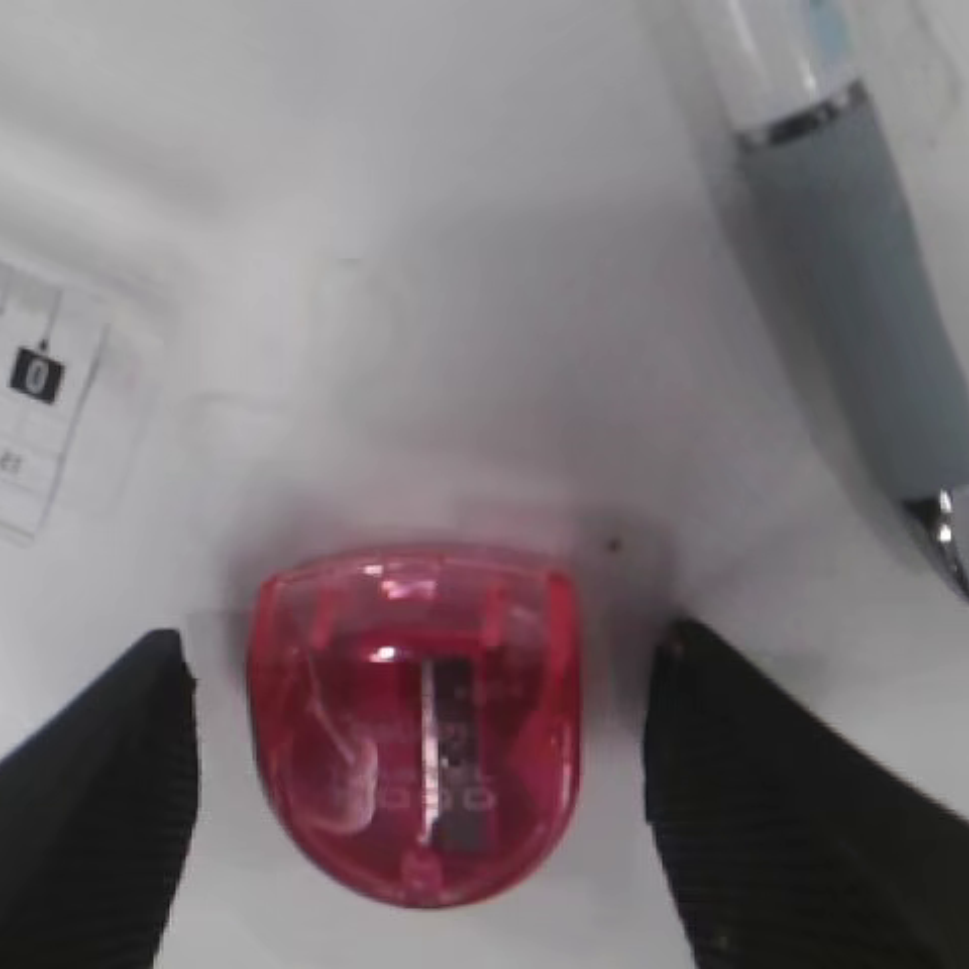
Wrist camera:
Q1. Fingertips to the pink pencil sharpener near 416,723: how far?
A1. 1.3 cm

